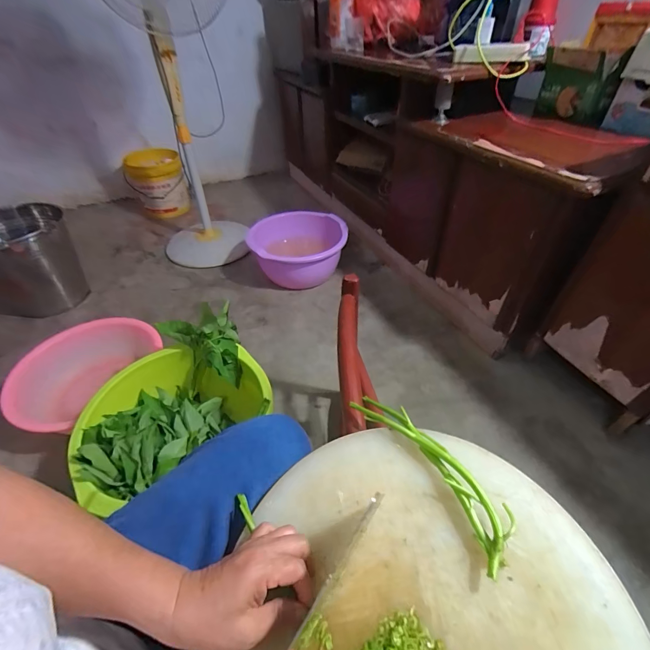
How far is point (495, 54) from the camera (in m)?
0.867
